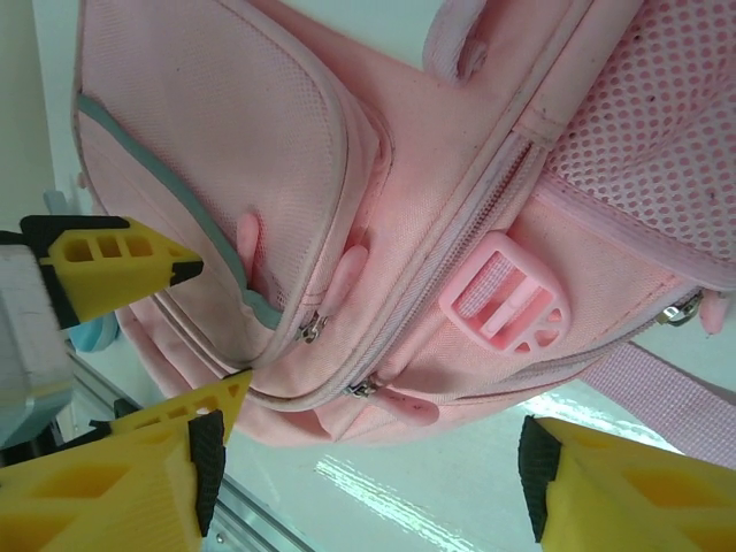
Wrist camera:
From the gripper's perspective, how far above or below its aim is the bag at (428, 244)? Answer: 0.014 m up
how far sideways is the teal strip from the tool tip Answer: 0.042 m left
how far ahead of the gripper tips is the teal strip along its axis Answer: roughly 0.090 m
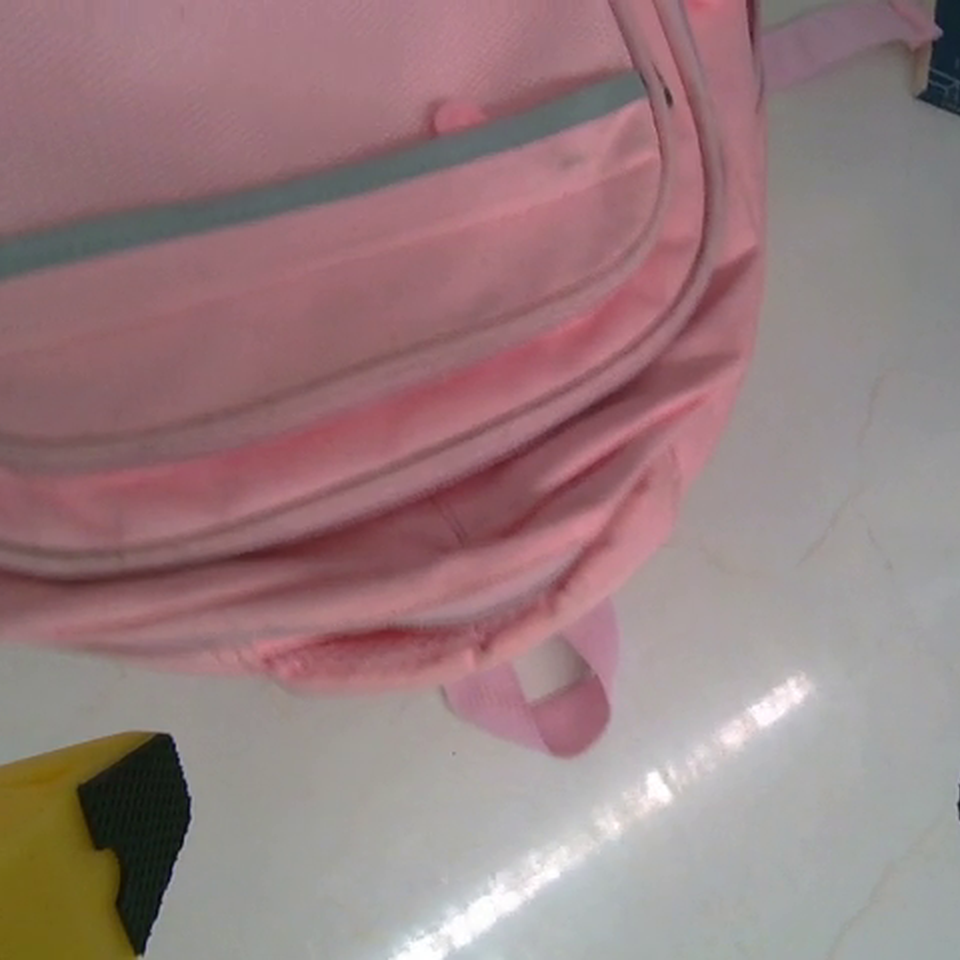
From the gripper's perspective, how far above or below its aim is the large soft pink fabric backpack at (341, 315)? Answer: 0.022 m up
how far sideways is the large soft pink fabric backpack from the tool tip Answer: 0.060 m left
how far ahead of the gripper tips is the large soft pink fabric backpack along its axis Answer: roughly 0.134 m
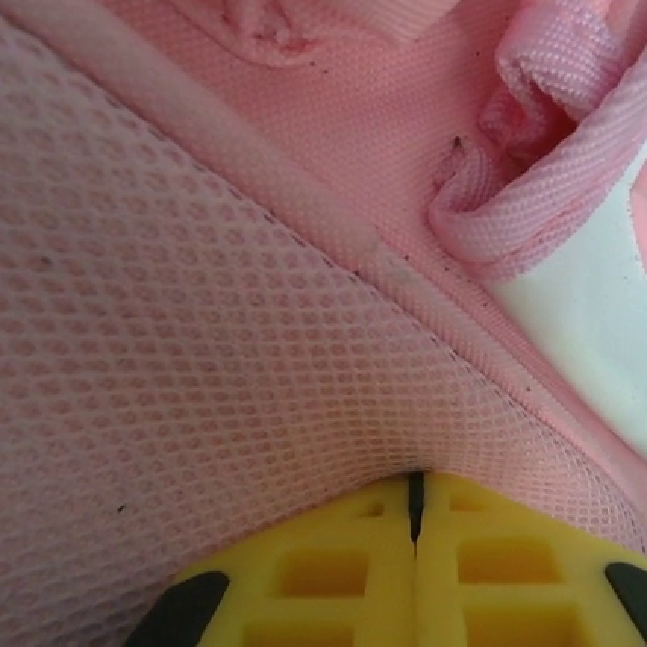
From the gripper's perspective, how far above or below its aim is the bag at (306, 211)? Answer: 0.049 m up
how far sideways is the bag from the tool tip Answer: 0.013 m left
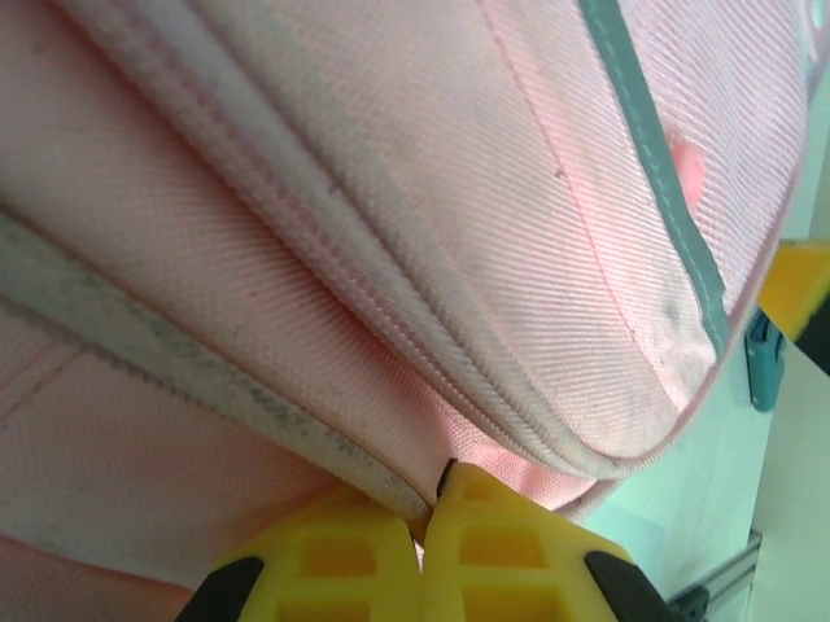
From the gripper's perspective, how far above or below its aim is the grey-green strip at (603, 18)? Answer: 0.080 m up
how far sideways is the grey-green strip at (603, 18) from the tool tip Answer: 0.031 m right
